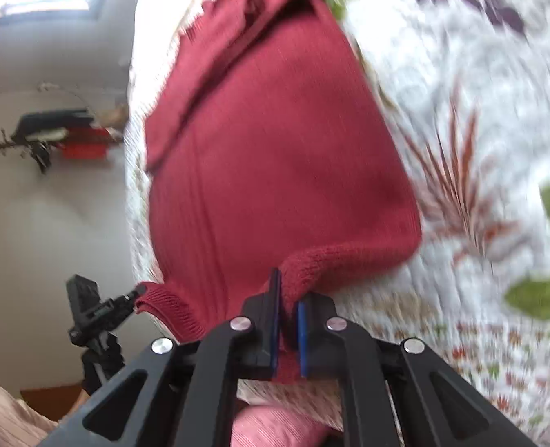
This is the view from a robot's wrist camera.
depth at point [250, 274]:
28 cm
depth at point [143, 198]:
62 cm
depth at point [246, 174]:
27 cm
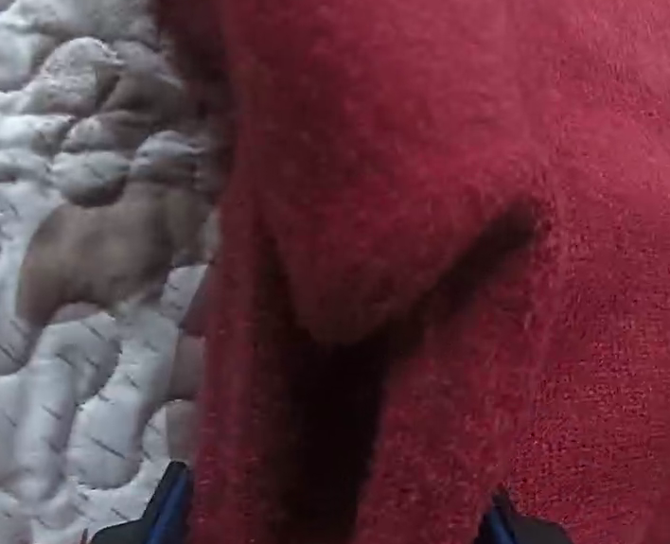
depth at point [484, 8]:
10 cm
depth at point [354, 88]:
8 cm
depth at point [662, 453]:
14 cm
